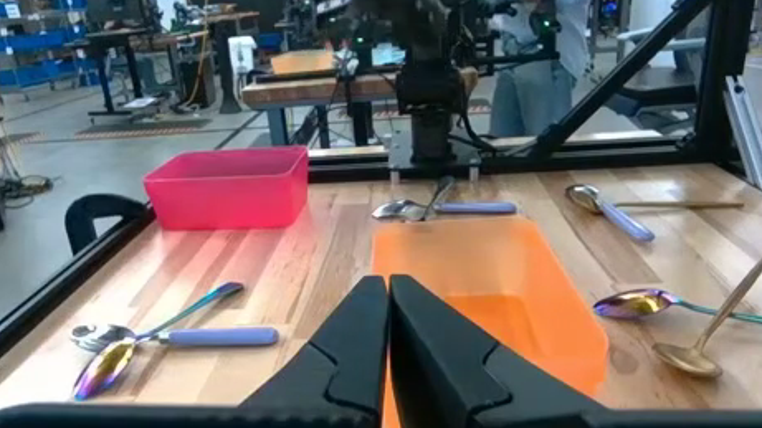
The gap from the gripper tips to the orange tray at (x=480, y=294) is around 36.1 centimeters.
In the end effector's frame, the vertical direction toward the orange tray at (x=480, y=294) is down.
